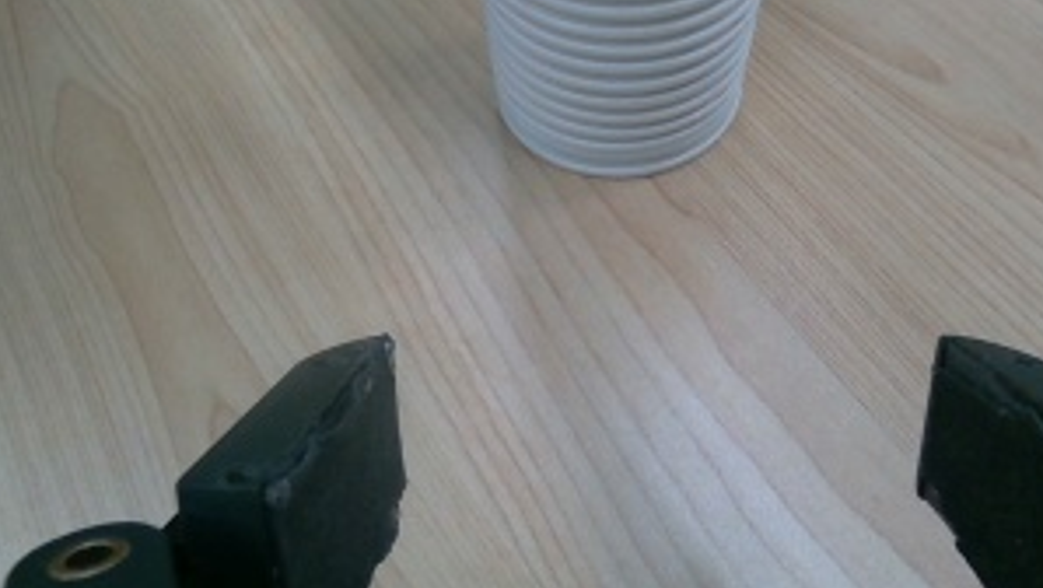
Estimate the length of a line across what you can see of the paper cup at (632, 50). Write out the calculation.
Actual span ~ 6.5 cm
Edge pixels: (491, 50), (747, 50)
Span in pixels = 747 - 491 = 256 px
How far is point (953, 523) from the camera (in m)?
0.09
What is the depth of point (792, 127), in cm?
22.2
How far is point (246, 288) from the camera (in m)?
0.20
